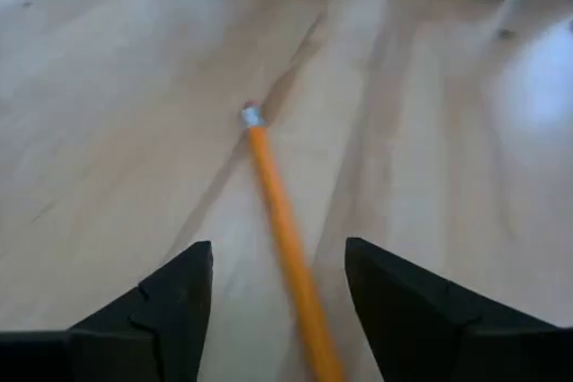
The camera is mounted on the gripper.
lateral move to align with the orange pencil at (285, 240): 0.5 centimeters to the right
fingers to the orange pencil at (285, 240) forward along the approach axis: 1.9 centimeters
